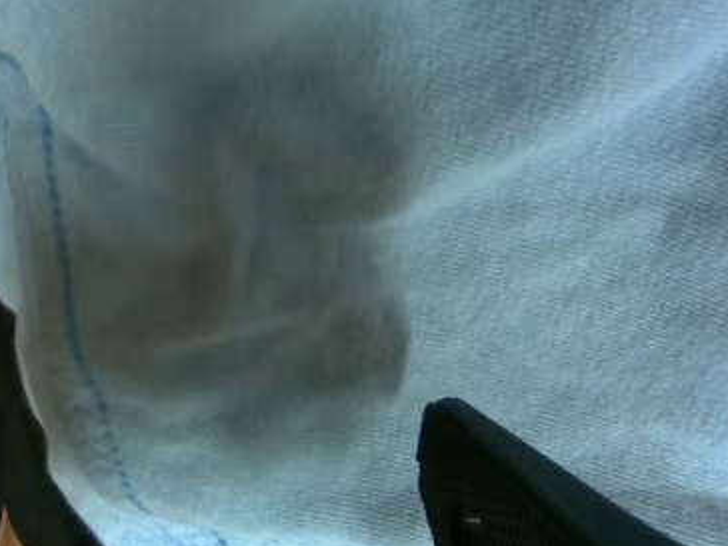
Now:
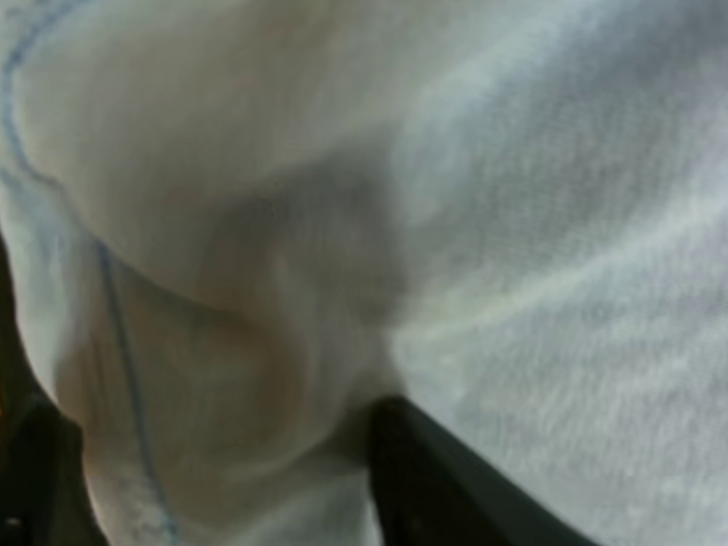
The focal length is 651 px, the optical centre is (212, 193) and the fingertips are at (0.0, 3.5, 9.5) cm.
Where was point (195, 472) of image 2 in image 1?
[124, 350]
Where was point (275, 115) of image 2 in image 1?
out of view
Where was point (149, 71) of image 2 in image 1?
out of view
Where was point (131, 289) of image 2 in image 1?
[72, 173]
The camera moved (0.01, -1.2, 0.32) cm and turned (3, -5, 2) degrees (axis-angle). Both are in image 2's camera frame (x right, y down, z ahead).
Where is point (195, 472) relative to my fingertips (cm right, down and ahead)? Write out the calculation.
Same point in image 1: (124, 350)
Lens distortion: small
Without the rotation = (124, 350) rotated by (-3, 5, -2) degrees = (187, 387)
Parallax in y = 387 - 472 = -85 px
Pixels from centre = 387 - 193 = 194 px
Depth = (focal length * move down - pixels from centre * move ahead) / parallax = (651 * (-1.2) - 194 * 0.32) / (-85) = (-781.2 - 62.08) / (-85) = -843.28 / (-85) = 9.9 cm
Right of the camera = (x - centre x) * depth / focal length = (195 - 212) * 9.9 / 651 = -0.3 cm
Down from the camera = (y - centre y) * depth / focal length = (472 - 193) * 9.9 / 651 = 4.2 cm
From the fingertips = (right, down, depth) - fingertips = (-0.3, 4.2, 9.9) - (0.0, 3.5, 9.5) = (-0.3, 0.7, 0.4) cm
Would the fingertips close on that exact spot? yes
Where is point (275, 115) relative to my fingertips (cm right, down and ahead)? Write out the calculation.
Same point in image 1: out of view, so can't triangulate
Depth ~ 8.1 cm
Right of the camera = (x - centre x) * depth / focal length = (275 - 212) * 8.1 / 651 = 0.8 cm
Down from the camera = (y - centre y) * depth / focal length = (115 - 193) * 8.1 / 651 = -1.0 cm
From the fingertips = (right, down, depth) - fingertips = (0.8, -1.0, 8.1) - (0.0, 3.5, 9.5) = (0.8, -4.5, -1.4) cm
Would the fingertips close on that exact spot? no
